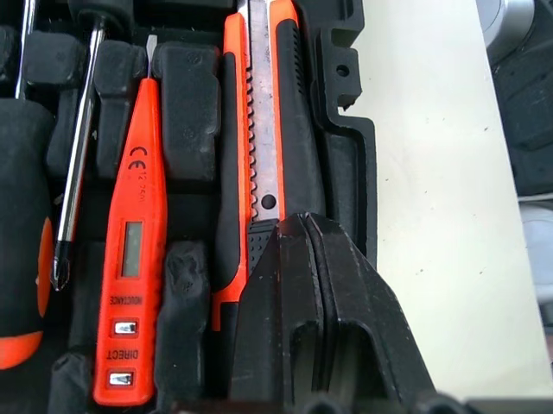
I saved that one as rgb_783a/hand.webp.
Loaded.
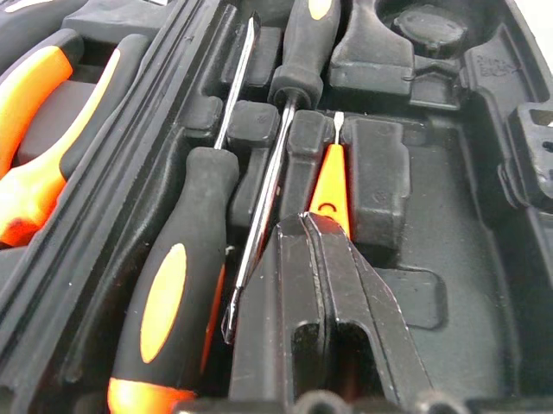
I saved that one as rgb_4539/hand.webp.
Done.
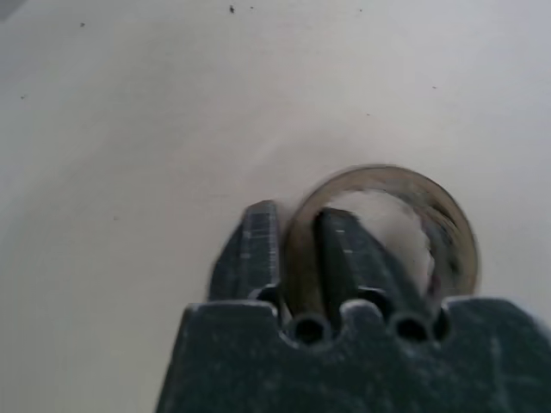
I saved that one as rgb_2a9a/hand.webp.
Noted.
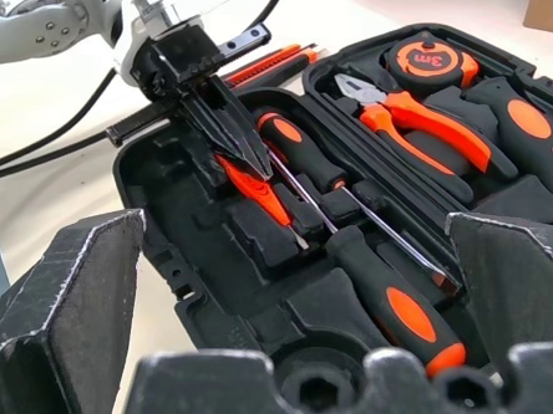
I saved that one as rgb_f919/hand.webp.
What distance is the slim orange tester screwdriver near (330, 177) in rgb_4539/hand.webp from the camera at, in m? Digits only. 0.114
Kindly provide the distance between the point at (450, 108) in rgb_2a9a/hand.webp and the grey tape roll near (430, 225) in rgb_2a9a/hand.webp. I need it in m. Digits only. 0.053
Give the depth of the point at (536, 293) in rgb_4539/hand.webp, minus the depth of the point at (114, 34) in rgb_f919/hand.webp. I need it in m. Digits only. -0.209
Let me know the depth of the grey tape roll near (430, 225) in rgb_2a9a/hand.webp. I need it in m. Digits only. 0.109
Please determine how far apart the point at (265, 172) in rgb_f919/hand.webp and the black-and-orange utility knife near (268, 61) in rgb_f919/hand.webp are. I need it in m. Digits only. 0.154
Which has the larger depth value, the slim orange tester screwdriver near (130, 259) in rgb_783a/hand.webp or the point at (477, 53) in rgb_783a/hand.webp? point at (477, 53) in rgb_783a/hand.webp
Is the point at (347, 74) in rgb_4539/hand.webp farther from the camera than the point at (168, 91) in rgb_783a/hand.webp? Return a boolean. True
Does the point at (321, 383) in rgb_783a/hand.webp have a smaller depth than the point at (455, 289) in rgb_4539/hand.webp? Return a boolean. True
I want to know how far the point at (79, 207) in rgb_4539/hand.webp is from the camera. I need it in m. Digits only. 0.095
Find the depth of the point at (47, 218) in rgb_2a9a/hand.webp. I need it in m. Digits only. 0.110
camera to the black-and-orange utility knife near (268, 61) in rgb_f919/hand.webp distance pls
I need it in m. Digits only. 0.412
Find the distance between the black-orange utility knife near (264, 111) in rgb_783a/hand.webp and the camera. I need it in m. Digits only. 0.123
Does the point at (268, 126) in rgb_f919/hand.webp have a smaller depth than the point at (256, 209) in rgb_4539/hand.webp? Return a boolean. False
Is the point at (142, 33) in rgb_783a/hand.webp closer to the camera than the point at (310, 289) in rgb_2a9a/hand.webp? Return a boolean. False
